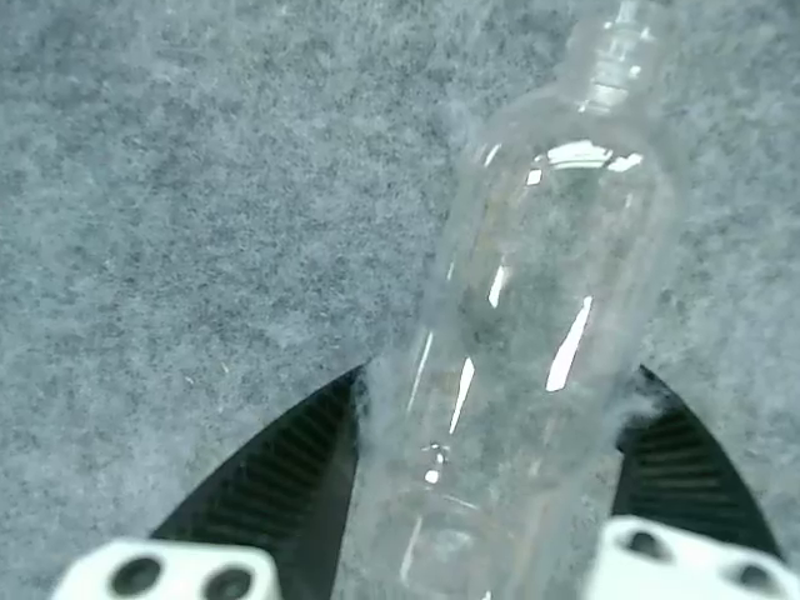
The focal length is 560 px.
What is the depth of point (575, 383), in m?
0.120
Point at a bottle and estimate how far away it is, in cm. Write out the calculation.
Pixel: (559, 230)
Edges: (434, 269), (640, 334)
Apparent size = sqrt((640 - 434)^2 + (334 - 269)^2) = 216 px
Real size ≈ 4.7 cm
Depth = focal length * real size / apparent size = 560 * 4.7 / 216 = 12.2 cm
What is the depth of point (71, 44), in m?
0.130
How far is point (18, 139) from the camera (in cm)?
13.5
